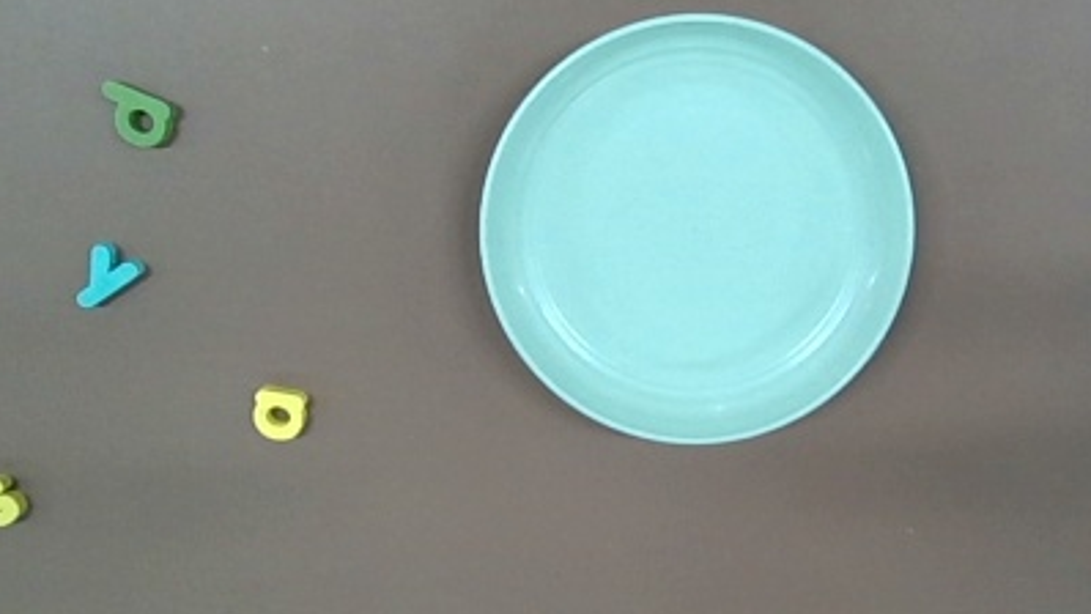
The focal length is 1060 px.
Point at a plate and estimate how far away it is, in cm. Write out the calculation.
Position in the image: (694, 217)
Edges: (481, 228), (911, 228)
Apparent size = 911 - 481 = 430 px
True size ≈ 19.7 cm
Depth = focal length × true size / apparent size = 1060 × 19.7 / 430 = 48.6 cm
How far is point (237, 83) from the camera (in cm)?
49.1
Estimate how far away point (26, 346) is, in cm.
52.1
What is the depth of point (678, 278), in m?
0.511
